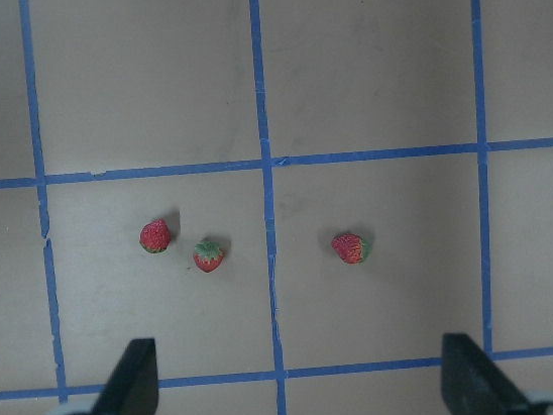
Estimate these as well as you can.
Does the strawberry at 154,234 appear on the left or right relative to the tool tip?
Easy: left.
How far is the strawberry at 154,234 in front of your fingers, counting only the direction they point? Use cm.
32.0 centimeters more.
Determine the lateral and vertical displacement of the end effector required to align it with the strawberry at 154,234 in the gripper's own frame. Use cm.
It's 12.5 centimeters to the left and 3.4 centimeters down.
